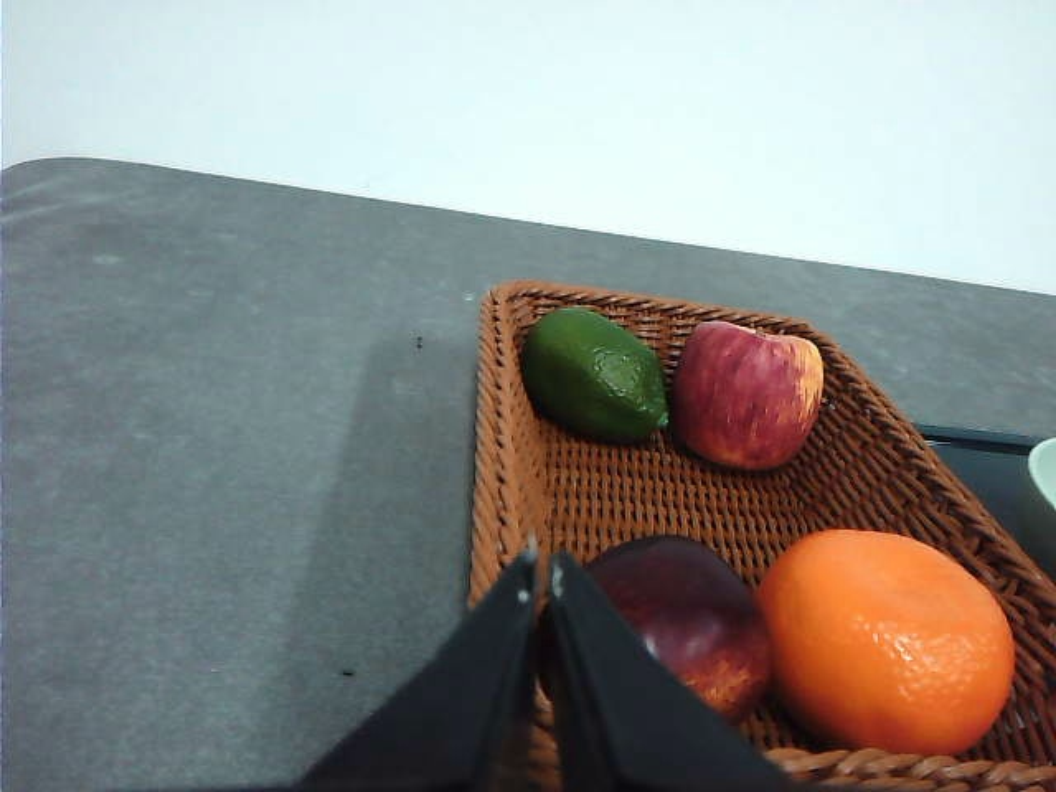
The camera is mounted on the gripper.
Query: What is the maximum extent of the dark green avocado-like fruit near (594,375)?
Result: 8.3 centimeters
Query: Looking at the dark green avocado-like fruit near (594,375), how wide is it?
Result: 5.9 centimeters
Query: Depth comparison between the red-yellow apple and the dark red plum-like fruit near (687,614): which is farther?
Result: the red-yellow apple
